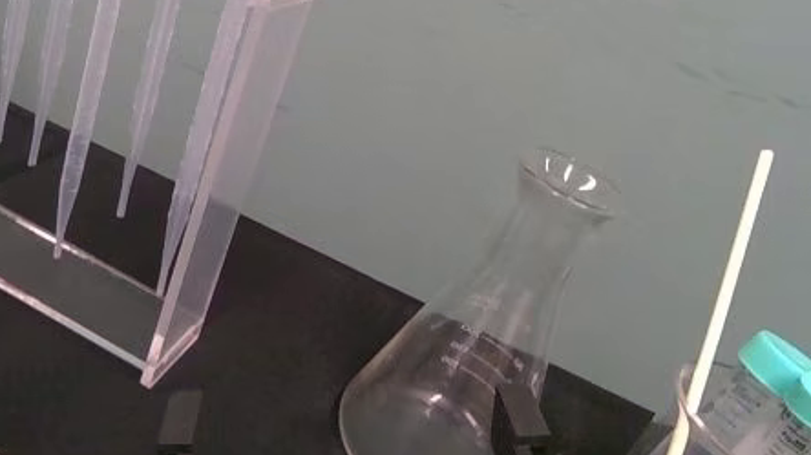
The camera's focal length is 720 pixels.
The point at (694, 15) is nineteen centimetres above the table.
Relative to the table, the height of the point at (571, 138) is six centimetres.
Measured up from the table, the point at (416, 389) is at five centimetres.
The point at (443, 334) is seven centimetres above the table.
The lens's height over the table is twenty-four centimetres.
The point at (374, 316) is zero centimetres above the table.
